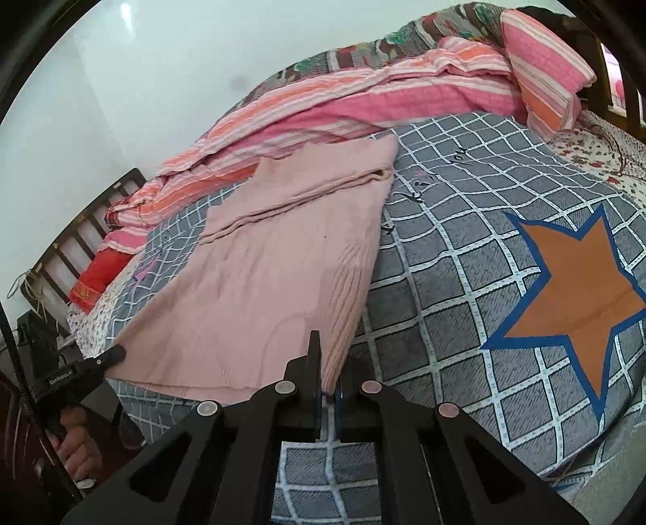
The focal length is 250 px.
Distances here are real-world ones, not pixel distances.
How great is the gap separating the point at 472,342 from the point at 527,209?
0.475ft

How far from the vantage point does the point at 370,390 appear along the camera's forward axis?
0.078m

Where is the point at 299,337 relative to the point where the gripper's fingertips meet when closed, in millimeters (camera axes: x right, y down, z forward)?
(-21, 8, 43)

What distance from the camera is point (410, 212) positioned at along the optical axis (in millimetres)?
247

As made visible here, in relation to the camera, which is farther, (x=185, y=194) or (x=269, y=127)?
(x=185, y=194)

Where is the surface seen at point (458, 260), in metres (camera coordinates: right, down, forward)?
(0.101, -0.012, 0.175)

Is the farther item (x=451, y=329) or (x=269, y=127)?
(x=269, y=127)

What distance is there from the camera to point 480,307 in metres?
0.151

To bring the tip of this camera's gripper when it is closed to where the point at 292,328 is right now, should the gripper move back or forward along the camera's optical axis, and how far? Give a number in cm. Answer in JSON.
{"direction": "forward", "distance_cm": 5.1}

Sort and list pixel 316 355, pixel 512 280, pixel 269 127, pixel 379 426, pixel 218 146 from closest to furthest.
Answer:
pixel 379 426 < pixel 316 355 < pixel 512 280 < pixel 269 127 < pixel 218 146

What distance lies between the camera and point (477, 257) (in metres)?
0.168

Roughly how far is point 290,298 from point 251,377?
0.233ft

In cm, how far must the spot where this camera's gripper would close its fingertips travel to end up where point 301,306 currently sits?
6.6

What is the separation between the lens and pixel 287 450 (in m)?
0.162

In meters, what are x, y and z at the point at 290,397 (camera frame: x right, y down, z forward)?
(-0.012, 0.040, 0.075)

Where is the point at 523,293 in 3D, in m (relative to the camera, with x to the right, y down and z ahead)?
(0.142, 0.013, 0.140)

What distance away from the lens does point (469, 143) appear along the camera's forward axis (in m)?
0.323

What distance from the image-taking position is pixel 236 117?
55.6 cm

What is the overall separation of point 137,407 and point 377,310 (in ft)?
1.247

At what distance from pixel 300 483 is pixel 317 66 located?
81.4cm

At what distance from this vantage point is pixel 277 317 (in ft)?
0.632

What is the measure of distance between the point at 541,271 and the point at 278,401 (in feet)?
0.637

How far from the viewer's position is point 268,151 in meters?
0.555

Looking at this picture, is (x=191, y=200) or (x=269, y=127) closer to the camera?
(x=269, y=127)

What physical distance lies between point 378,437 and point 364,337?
0.383ft

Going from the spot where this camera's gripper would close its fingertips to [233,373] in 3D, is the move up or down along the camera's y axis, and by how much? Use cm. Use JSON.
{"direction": "down", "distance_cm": 3.9}

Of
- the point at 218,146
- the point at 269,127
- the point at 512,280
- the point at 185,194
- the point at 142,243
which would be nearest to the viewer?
the point at 512,280
